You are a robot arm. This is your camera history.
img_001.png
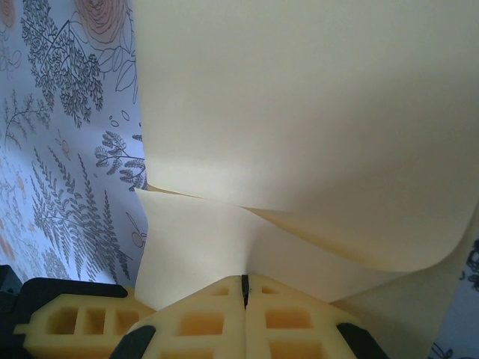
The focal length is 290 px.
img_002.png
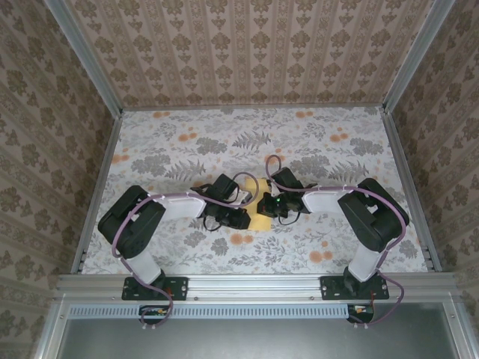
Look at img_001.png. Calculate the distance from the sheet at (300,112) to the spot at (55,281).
~11.7 centimetres
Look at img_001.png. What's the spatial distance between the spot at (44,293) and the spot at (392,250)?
~12.4 centimetres
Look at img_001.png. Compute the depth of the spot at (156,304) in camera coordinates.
~12.4 centimetres
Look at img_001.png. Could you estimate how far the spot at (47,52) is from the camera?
~14.7 centimetres
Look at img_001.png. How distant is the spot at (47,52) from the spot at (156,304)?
~13.5 centimetres
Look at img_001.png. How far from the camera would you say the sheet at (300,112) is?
~6.8 centimetres
